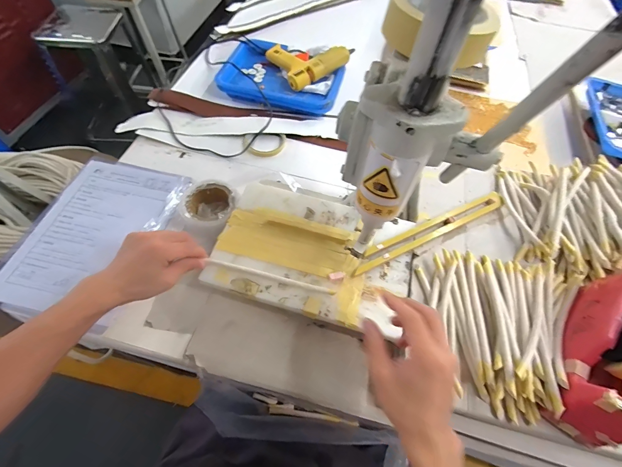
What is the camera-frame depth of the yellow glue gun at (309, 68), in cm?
79.6
